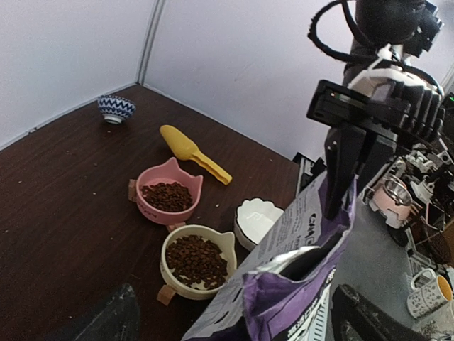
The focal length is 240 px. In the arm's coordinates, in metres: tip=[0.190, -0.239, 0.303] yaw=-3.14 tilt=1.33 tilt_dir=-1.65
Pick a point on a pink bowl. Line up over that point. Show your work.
Pink bowl: pixel (167, 173)
Spot straight below the gripper: (235, 302)
Gap right in the picture ≈ -0.070 m
Gap up in the picture ≈ 0.352 m
Picture right, in the arm's axes = (cos(yaw), sin(yaw)) = (cos(-3.14), sin(-3.14)) = (-1.000, -0.002)
Picture up, in the arm's axes = (-sin(yaw), cos(yaw)) = (0.002, -1.000)
Move = gap right × picture right + gap up × picture up = -0.070 × (-1.000, -0.002) + 0.352 × (0.002, -1.000) = (0.071, -0.352) m
New position = tip + move = (0.190, -0.239) + (0.071, -0.352) = (0.261, -0.591) m
Length of the move = √(0.071² + (-0.352)²) = 0.359 m
Lined up before the move (within 0.02 m)? 0.359 ≥ 0.02, so no
